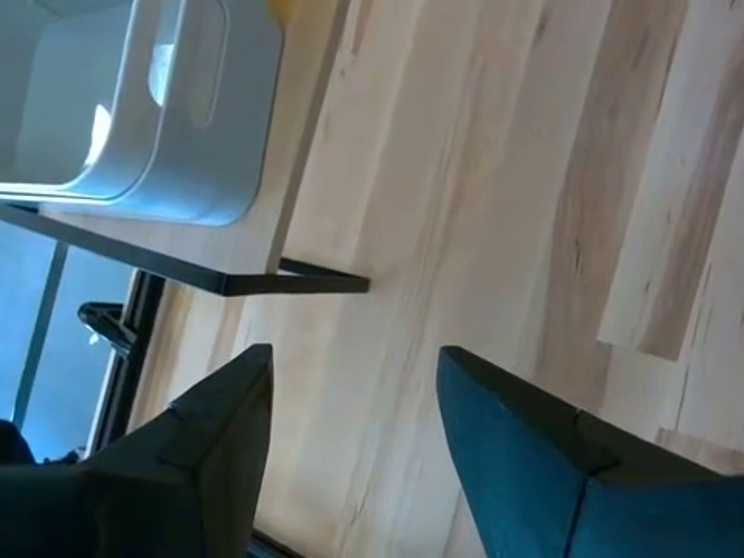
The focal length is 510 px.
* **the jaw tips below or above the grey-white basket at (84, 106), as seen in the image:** below
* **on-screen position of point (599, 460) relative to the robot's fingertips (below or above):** below
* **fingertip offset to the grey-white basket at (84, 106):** left: 16.2 centimeters; up: 5.2 centimeters; forward: 24.5 centimeters
